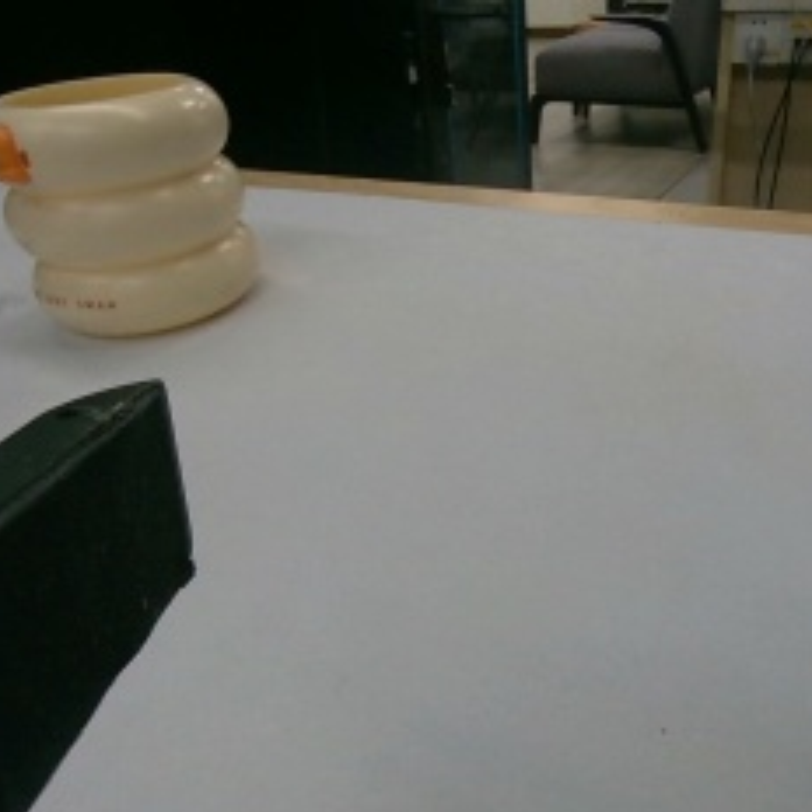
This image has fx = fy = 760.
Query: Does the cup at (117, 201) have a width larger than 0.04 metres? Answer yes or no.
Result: yes
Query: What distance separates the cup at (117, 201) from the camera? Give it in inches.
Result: about 12.3 inches
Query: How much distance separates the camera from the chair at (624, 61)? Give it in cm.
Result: about 316.2 centimetres
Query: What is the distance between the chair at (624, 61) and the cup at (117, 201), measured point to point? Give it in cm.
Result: about 324.2 centimetres
